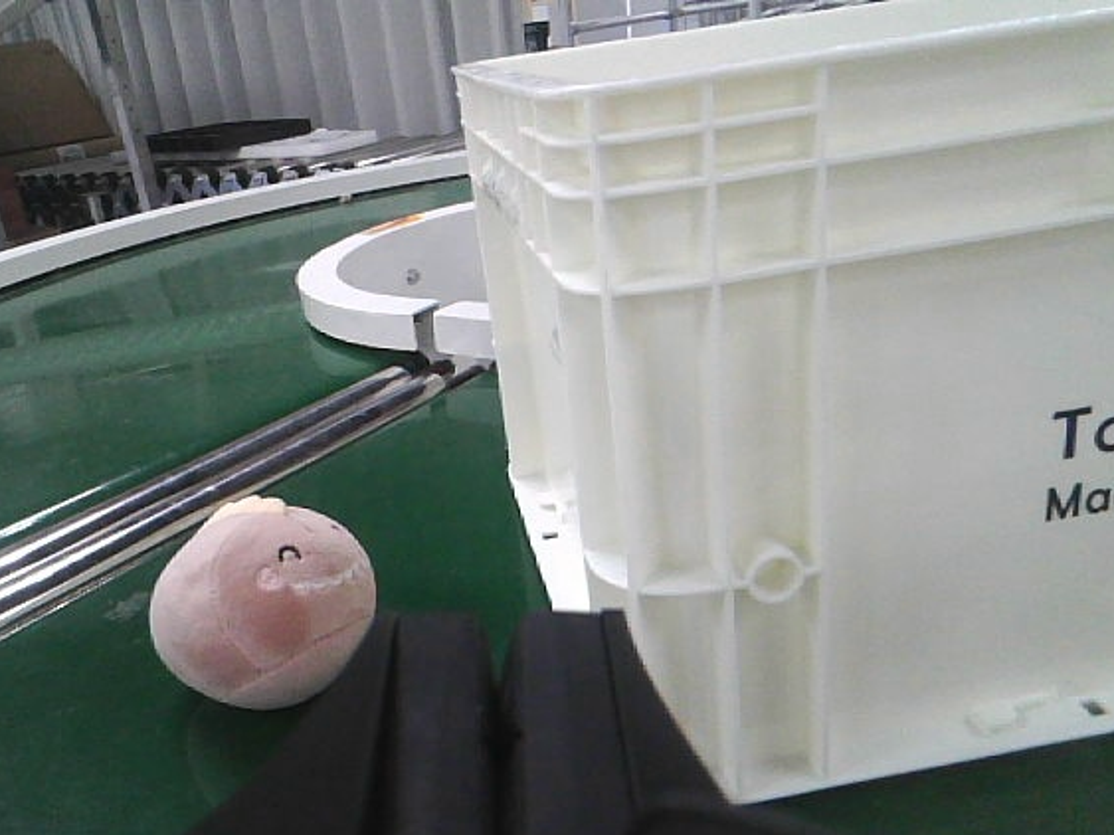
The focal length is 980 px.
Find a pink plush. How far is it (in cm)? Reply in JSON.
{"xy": [264, 604], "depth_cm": 35.6}
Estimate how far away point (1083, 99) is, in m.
0.24
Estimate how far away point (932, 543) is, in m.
0.29
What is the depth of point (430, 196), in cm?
156.2
